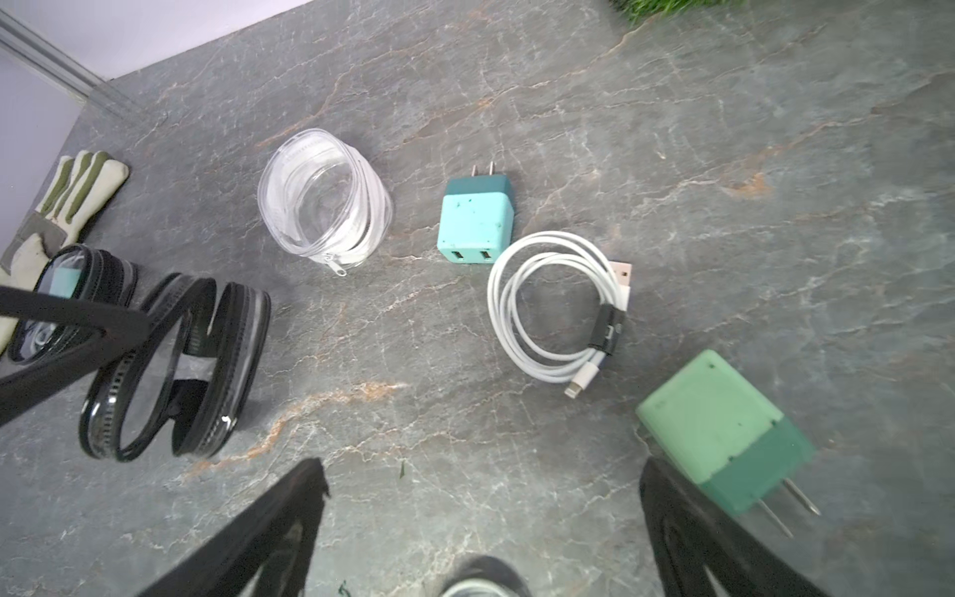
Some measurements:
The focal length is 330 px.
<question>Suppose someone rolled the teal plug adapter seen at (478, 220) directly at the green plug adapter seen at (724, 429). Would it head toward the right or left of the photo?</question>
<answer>right</answer>
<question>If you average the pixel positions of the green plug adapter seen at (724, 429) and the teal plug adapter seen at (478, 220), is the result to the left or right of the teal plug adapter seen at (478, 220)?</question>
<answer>right</answer>
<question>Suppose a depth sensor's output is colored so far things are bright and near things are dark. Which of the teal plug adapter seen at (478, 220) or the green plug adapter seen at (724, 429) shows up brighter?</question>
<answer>the teal plug adapter</answer>
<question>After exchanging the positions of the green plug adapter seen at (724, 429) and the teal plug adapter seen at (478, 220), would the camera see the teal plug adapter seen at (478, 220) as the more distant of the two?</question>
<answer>no</answer>
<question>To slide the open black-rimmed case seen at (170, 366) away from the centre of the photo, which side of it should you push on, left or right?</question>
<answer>right</answer>
